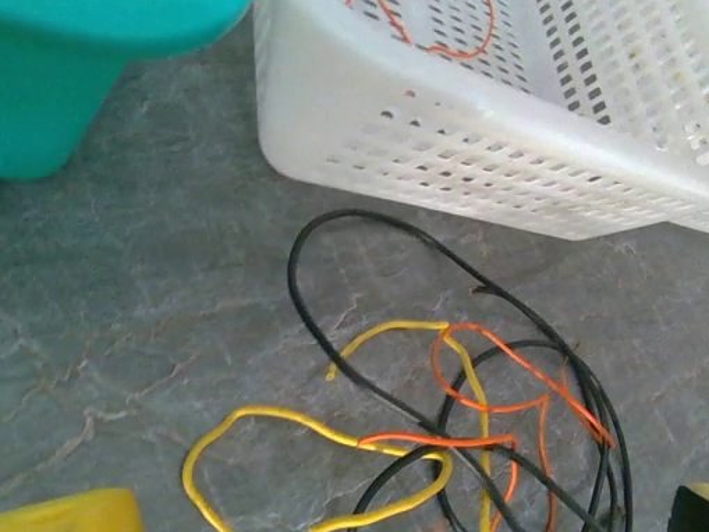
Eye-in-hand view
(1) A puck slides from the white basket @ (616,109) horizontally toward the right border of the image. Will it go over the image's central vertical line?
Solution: No.
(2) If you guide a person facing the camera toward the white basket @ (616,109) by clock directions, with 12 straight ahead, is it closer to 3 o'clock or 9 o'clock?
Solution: 9 o'clock.
